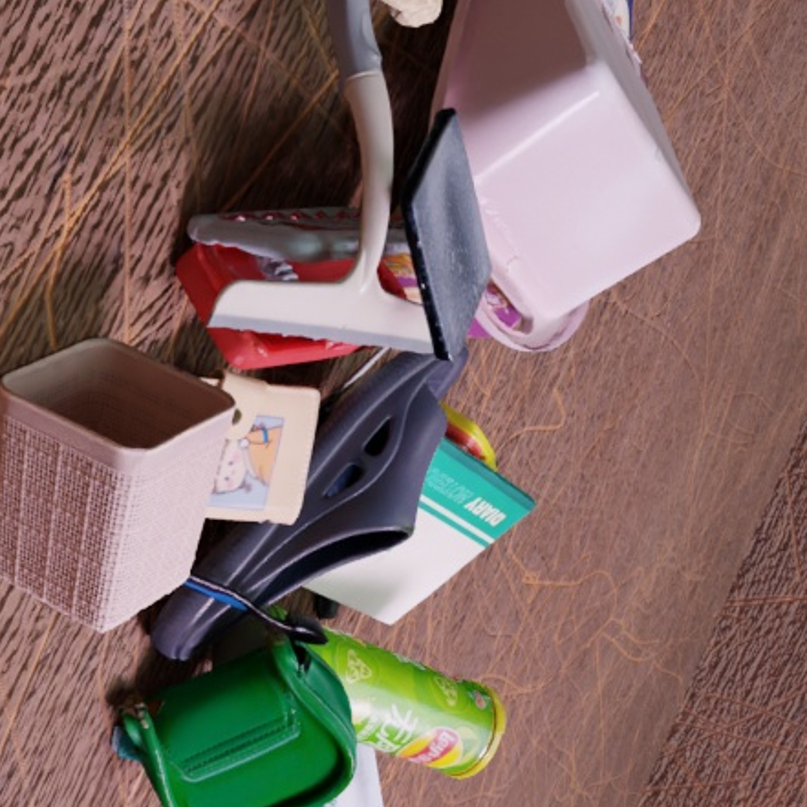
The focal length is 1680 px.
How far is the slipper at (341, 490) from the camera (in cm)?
103.9
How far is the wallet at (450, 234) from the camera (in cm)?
90.1
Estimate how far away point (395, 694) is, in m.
1.116
